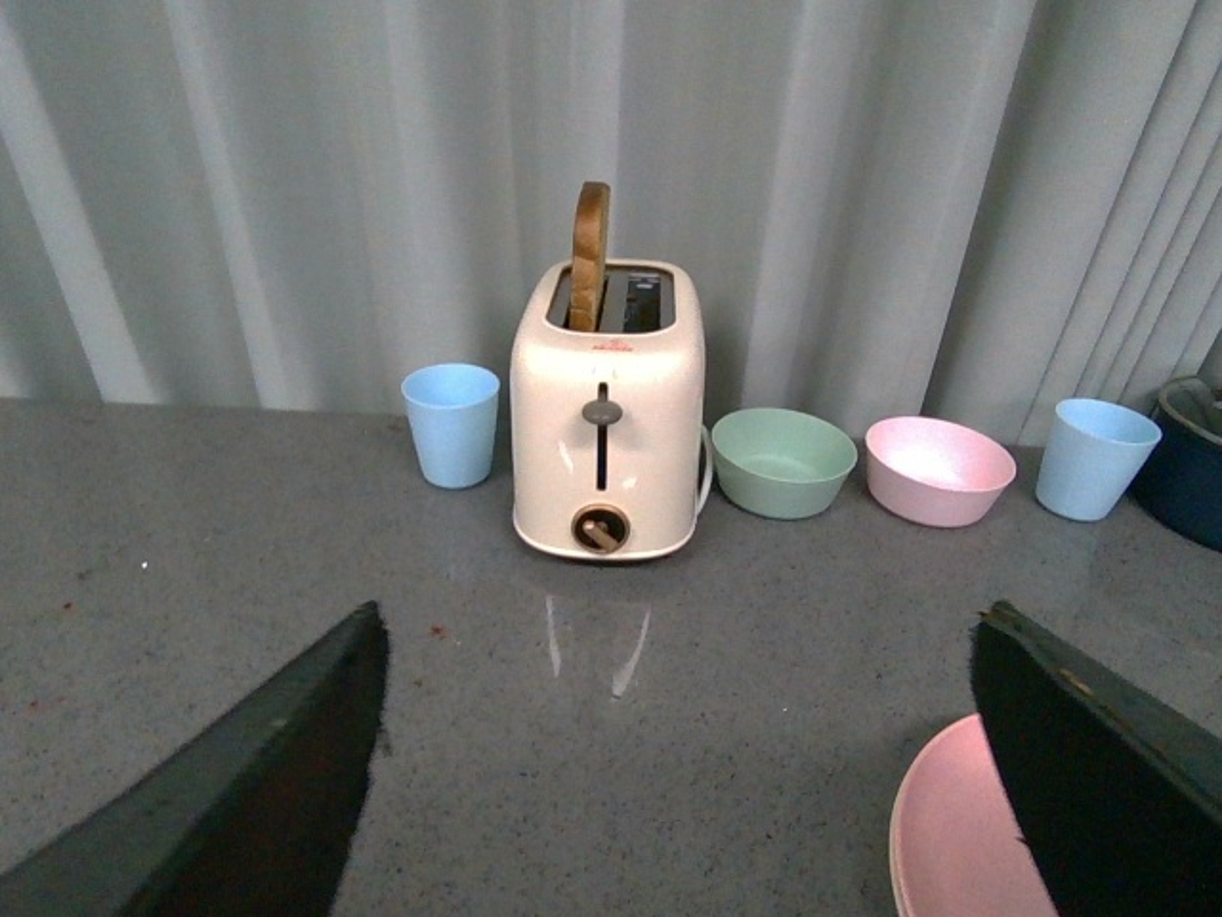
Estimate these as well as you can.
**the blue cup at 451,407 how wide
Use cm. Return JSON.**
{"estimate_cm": 6.8}

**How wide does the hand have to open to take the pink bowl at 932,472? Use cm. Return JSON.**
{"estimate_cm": 11.4}

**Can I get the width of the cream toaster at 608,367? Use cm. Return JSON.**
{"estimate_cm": 12.4}

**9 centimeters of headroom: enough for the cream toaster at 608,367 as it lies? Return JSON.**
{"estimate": false}

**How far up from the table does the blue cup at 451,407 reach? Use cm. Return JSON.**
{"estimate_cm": 8.2}

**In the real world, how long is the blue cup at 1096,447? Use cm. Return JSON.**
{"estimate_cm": 10.5}

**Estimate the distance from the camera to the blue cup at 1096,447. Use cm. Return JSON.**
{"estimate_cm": 59.3}

